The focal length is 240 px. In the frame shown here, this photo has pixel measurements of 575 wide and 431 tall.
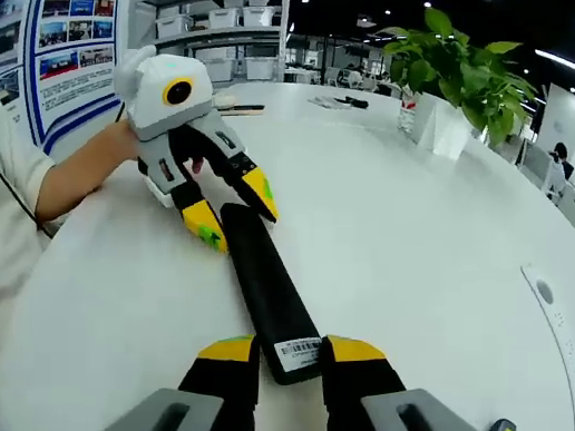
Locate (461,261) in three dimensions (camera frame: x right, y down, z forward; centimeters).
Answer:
(17.8, 4.2, 18.8)

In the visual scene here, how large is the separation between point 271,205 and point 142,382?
0.167 m

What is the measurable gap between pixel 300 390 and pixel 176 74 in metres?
0.233

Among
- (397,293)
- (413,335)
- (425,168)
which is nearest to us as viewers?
(413,335)

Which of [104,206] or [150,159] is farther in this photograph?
[104,206]

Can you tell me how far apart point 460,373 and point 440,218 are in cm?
19.0

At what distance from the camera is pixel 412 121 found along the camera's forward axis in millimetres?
510

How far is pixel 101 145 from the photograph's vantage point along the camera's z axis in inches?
7.76

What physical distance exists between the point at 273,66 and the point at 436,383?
239.6 centimetres

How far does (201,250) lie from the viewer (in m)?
0.182

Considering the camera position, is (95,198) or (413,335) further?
(95,198)

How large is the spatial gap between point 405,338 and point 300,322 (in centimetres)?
7.5

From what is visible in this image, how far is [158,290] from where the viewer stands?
0.147 m

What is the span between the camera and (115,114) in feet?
5.084

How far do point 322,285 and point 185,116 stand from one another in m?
0.186

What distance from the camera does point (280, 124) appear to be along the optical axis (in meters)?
0.492

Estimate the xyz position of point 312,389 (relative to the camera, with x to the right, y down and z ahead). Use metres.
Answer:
(0.014, 0.095, 0.102)

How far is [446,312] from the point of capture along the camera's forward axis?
142mm

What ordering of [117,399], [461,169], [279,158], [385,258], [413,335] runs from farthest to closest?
[461,169]
[279,158]
[385,258]
[413,335]
[117,399]

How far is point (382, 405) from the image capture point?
0.158ft

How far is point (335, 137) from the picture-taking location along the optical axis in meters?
0.439

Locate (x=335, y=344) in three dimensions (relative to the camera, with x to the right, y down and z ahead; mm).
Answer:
(23, 59, 95)

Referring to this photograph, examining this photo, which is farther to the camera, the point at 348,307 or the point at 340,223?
the point at 340,223
